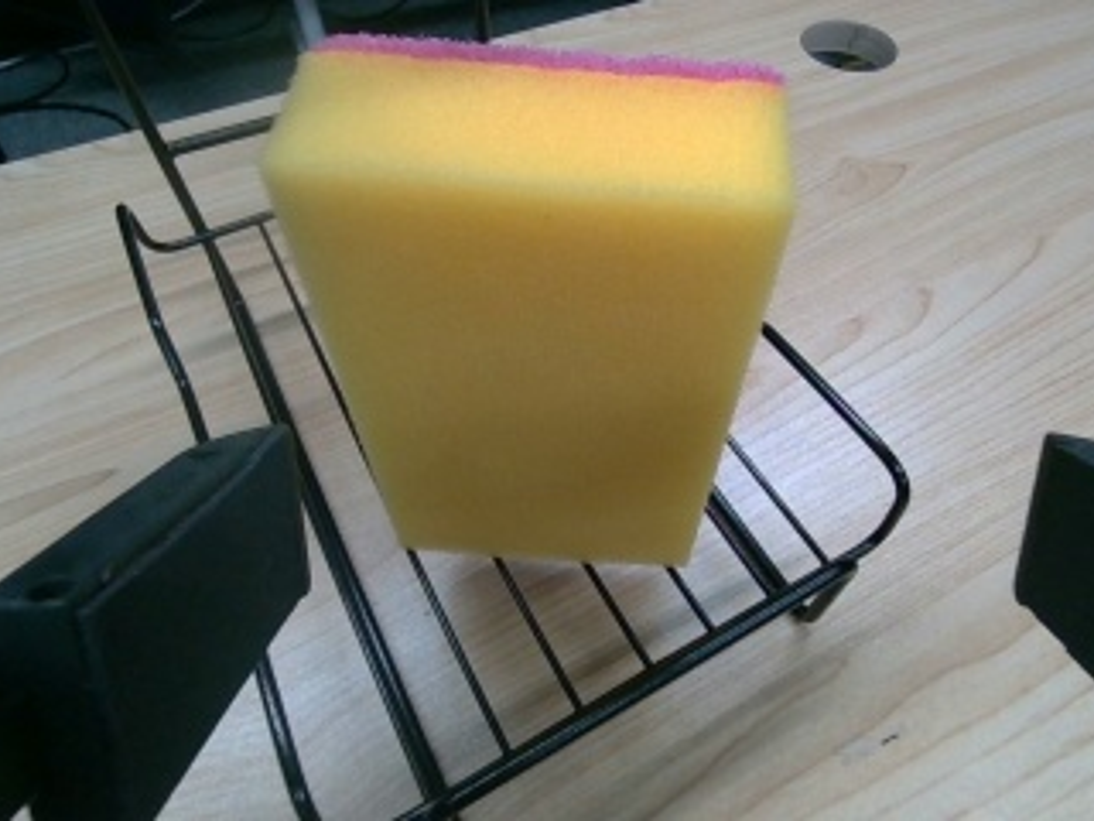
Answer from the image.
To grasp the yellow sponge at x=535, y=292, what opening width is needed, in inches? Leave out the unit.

3

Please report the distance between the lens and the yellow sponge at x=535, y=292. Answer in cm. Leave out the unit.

11

